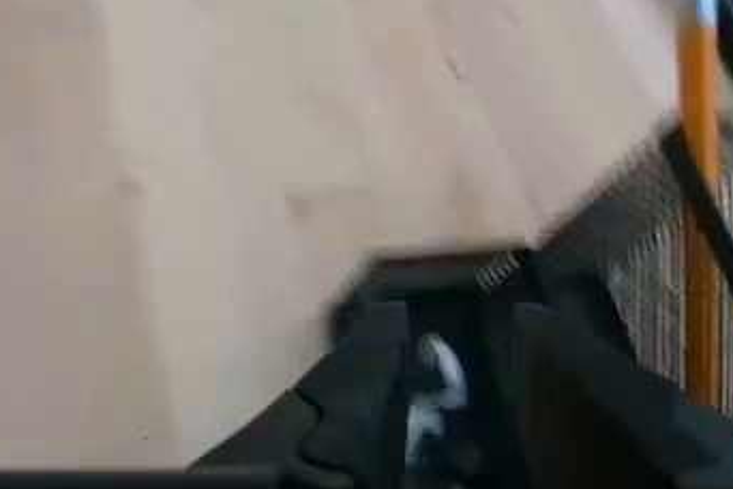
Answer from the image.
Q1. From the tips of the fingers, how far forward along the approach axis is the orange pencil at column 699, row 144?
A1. 54 millimetres.

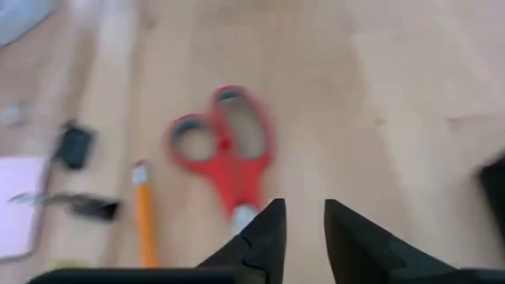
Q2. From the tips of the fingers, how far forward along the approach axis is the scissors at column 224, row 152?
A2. 94 millimetres.

